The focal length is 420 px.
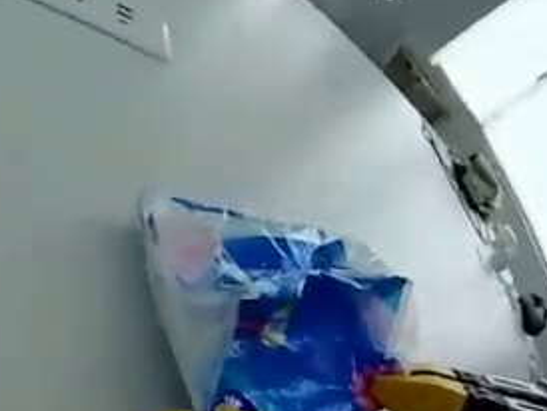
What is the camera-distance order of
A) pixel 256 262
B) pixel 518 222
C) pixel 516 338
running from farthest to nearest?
pixel 518 222, pixel 516 338, pixel 256 262

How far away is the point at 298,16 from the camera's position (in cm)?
69.9

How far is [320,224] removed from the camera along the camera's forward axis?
0.319 m

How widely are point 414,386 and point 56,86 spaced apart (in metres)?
0.221

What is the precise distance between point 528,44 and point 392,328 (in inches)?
103.50

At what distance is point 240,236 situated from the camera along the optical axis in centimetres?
16.5

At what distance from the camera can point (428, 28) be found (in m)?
2.529

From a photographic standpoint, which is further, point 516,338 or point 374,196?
point 516,338

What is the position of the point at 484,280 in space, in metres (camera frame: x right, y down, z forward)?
(0.464, 0.154, 0.829)

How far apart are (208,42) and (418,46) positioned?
260.6 centimetres

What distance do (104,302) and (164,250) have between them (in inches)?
1.29

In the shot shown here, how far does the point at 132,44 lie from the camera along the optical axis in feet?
0.824

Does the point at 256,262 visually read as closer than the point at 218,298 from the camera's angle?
No

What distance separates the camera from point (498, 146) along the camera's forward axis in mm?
2134

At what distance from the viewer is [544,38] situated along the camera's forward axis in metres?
2.012

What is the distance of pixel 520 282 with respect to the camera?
1.861 meters

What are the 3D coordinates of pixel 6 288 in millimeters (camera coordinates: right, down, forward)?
(-87, 27, 117)

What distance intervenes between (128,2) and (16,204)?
20.9cm

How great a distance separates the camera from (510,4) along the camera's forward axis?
7.170 feet

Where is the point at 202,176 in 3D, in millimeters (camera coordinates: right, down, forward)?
(-40, -16, 234)

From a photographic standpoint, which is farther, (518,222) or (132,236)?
(518,222)

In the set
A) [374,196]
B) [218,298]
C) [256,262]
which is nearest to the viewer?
[218,298]

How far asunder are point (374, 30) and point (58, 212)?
1371 millimetres
